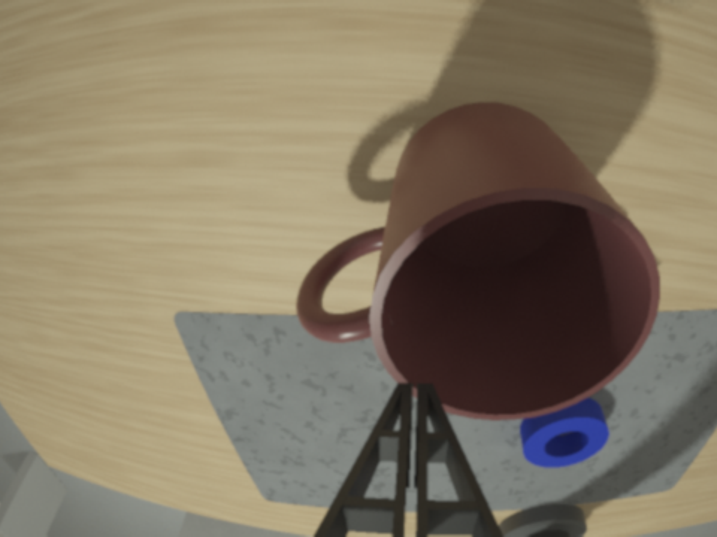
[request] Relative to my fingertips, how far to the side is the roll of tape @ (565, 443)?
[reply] right 4.2 in
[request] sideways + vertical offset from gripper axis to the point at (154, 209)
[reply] left 5.6 in, then up 0.3 in
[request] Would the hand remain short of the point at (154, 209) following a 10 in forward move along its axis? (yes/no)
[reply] no
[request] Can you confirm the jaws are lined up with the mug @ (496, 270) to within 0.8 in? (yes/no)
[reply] no
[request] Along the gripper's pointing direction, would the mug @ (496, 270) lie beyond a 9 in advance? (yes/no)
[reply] no
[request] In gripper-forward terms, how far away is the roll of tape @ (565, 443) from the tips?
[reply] about 4.2 in
